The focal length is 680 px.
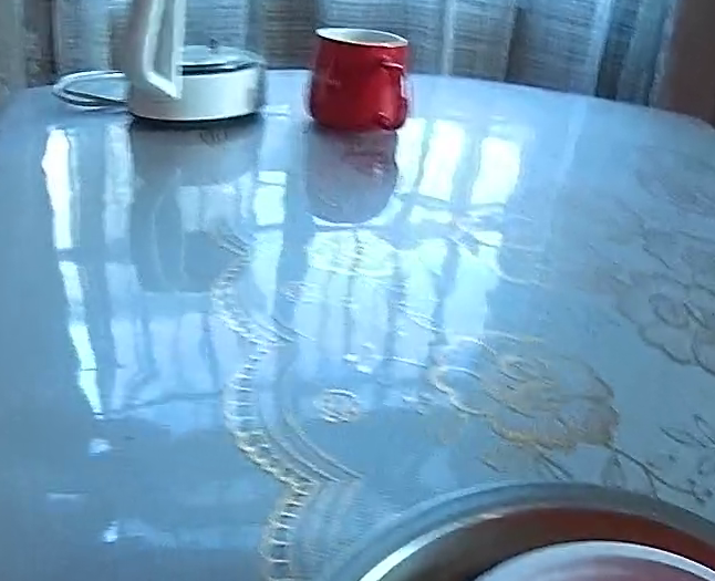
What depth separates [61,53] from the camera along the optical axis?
0.917 meters

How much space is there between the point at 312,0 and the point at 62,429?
3.142ft

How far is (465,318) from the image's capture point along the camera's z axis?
364 mm

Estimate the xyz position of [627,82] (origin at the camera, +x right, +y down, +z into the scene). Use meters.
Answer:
(0.488, -0.409, 1.160)

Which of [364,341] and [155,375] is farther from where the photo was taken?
[364,341]

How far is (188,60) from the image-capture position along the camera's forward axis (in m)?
0.583

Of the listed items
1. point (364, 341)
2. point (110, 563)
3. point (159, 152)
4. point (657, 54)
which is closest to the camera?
point (110, 563)

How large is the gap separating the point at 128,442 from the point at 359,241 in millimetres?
212

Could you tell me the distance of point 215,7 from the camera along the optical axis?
0.641 m

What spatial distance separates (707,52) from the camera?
3.417 feet

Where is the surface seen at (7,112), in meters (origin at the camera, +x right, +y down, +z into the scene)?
(-0.364, -0.208, 0.642)

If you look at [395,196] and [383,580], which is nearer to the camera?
[383,580]

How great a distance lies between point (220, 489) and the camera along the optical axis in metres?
0.242

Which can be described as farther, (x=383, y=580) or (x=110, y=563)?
(x=110, y=563)

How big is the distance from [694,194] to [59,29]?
871 millimetres

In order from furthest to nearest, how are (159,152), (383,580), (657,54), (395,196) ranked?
(657,54) → (159,152) → (395,196) → (383,580)

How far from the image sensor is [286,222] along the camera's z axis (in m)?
0.439

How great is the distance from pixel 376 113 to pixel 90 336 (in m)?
0.360

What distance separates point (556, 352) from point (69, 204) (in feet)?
1.099

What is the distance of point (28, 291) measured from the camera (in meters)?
0.349

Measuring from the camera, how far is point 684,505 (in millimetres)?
260

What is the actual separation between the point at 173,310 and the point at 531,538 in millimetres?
230

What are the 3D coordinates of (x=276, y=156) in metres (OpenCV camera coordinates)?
(-0.064, -0.110, 0.542)
